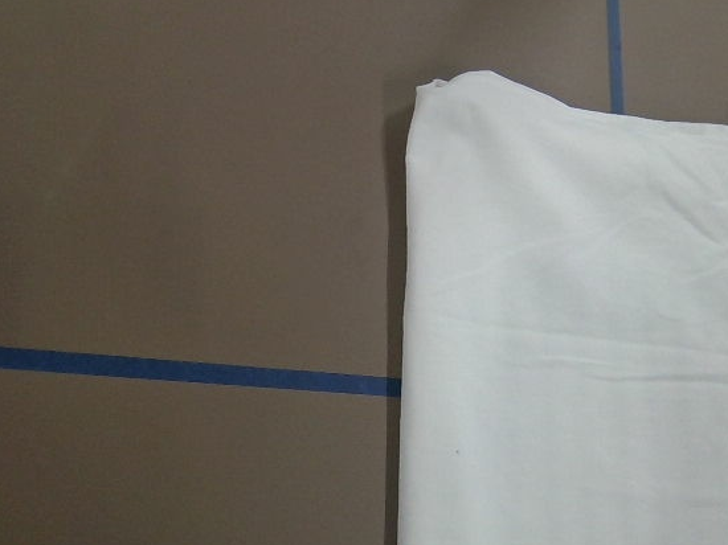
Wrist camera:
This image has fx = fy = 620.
**Determine whether point column 564, row 315 is positioned at a distance of less than 85 cm from the camera.**
Yes.

**Has point column 234, row 435 got more than 47 cm of space between it and the camera?**
No.

**How far is point column 385, row 371 from me, looking through this camera? Reply in plain English.**
The distance from the camera to point column 385, row 371 is 32.9 cm.

**How far does the camera sit from point column 485, row 7? Reply in plain English.**
From where the picture was taken, point column 485, row 7 is about 39.7 cm away.

**Could you estimate how far point column 262, row 429 is from the camera? Reply in plain English.**
As far as I can tell, point column 262, row 429 is 30.6 cm from the camera.

**From the camera, how far is point column 101, row 106? Reply in plain English.**
Seen from the camera, point column 101, row 106 lies at a depth of 31.9 cm.

**Guess how far point column 573, row 216 is from the lens. Reply in plain English.**
From the viewpoint of this photo, point column 573, row 216 is 37.5 cm away.

